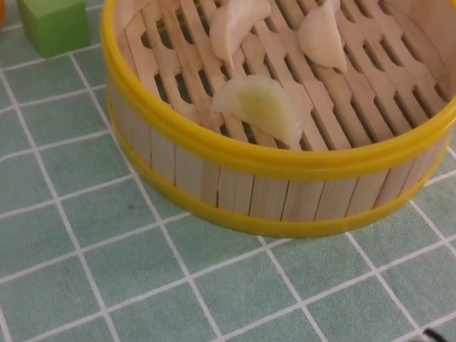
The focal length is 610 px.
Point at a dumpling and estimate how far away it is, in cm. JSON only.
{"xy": [253, 97], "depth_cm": 34.7}
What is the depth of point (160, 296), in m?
0.329
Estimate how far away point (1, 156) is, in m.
0.378
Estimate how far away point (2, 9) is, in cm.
41.6
